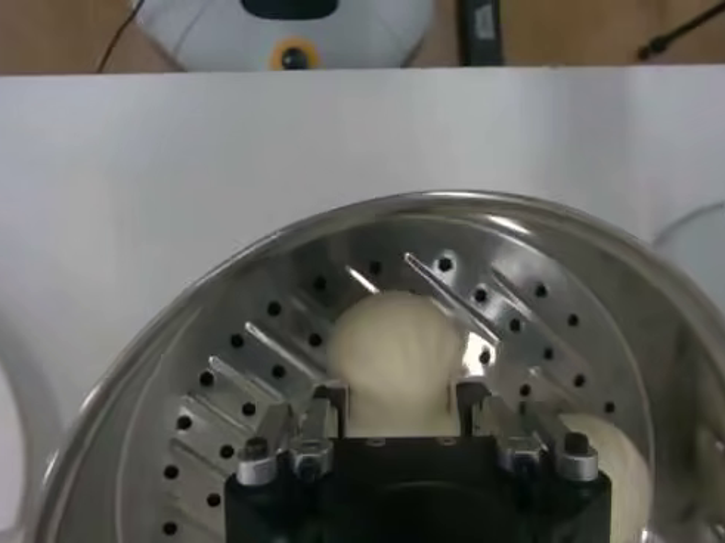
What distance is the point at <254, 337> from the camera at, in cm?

Depth: 22.6cm.

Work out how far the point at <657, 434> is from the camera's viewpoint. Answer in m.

It's about 0.253m away.

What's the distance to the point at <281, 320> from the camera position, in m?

It's about 0.228m away.

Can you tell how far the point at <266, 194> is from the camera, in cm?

The point at <266, 194> sits about 37.6cm away.

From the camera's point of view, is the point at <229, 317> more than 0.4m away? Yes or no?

No

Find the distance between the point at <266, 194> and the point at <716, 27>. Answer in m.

Roughly 1.386m.

